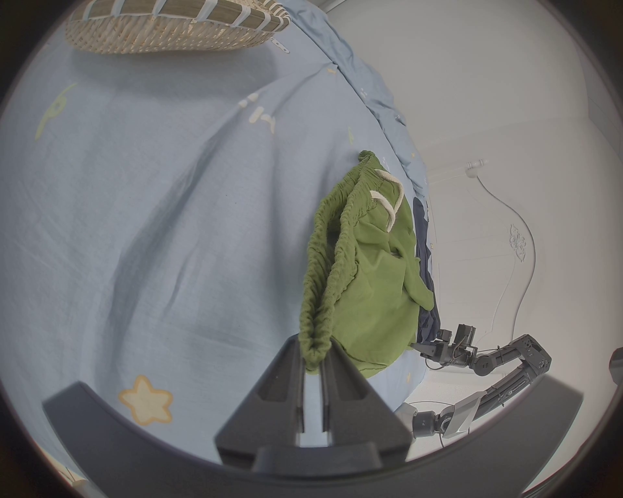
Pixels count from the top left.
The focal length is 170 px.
(1) Guess how far pixel 253,287 is from the lens. Reply in plain English.
Solution: The distance from the camera to pixel 253,287 comes out to 119 millimeters.
(2) Tell me the distance from the viewpoint to pixel 397,137. Reply in plain English.
Solution: From the look of it, pixel 397,137 is 560 millimeters from the camera.
(3) Is pixel 258,304 farther from the camera than pixel 380,150, or is it the other way around? Reply in plain English.
Solution: Checking pixel 258,304 against pixel 380,150, the farther from the camera turns out to be pixel 380,150.
